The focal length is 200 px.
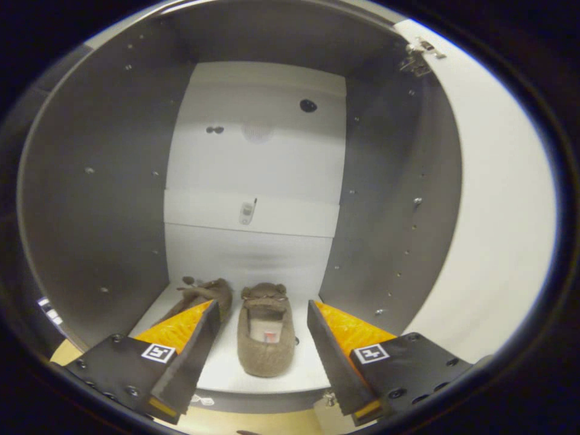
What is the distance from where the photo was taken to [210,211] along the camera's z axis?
34.7 centimetres

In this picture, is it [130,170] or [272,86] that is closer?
[130,170]

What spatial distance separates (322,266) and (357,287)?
13.3 cm

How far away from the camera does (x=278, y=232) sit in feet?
1.25

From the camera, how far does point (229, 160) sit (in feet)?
1.13

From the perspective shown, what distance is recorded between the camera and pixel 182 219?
0.34 m

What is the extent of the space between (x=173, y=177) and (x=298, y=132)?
0.26m

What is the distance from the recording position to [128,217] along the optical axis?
0.20 meters

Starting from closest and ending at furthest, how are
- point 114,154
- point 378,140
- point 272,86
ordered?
1. point 114,154
2. point 378,140
3. point 272,86

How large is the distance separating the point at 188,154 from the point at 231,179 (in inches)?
4.07

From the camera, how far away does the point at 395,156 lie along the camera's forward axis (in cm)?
23.4

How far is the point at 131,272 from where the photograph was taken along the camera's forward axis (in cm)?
20.6

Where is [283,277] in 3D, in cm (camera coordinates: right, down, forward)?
(-1.2, 14.4, 40.1)

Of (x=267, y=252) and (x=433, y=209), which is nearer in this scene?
(x=433, y=209)

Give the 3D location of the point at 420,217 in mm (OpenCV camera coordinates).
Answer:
(146, -1, 187)

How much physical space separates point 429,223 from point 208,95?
1.497 feet

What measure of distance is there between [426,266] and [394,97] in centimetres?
26.8

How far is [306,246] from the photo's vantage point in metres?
0.40

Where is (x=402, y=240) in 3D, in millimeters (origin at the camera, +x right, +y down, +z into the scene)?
(138, 30, 212)

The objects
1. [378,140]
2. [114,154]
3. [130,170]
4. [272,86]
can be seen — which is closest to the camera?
[114,154]

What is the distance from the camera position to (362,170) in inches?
12.66

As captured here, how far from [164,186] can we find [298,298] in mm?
381

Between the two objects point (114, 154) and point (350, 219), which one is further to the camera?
point (350, 219)
